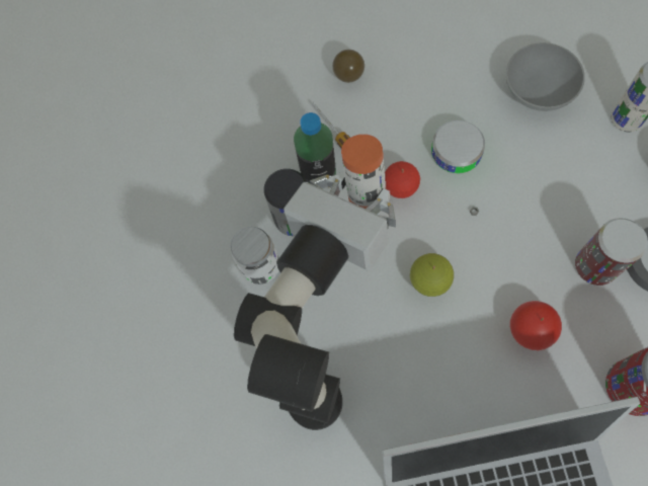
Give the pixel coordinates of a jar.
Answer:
[254,255]

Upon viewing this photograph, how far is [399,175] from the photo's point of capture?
1052mm

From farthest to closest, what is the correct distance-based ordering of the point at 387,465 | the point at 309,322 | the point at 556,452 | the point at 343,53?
the point at 343,53, the point at 309,322, the point at 556,452, the point at 387,465

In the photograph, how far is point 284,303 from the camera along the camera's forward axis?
808 mm

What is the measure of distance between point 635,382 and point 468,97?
1.778ft

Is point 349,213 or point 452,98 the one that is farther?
point 452,98

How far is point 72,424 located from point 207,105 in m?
0.575

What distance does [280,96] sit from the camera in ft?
3.871

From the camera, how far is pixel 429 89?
116.6cm

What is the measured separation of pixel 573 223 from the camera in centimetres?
106.6

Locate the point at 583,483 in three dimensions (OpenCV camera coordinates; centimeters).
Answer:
(35.9, 33.2, 92.4)

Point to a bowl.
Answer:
(545, 76)

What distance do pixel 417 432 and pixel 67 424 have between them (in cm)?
52.7

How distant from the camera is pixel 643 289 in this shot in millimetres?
1022

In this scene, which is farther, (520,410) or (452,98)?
(452,98)

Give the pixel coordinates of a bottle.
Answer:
[363, 168]

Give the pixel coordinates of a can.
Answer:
(611, 251)

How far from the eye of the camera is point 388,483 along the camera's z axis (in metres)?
0.933

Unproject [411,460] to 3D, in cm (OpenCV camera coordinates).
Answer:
(10.8, 26.8, 82.2)

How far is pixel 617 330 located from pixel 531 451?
0.236m

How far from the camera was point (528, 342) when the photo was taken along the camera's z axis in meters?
0.958
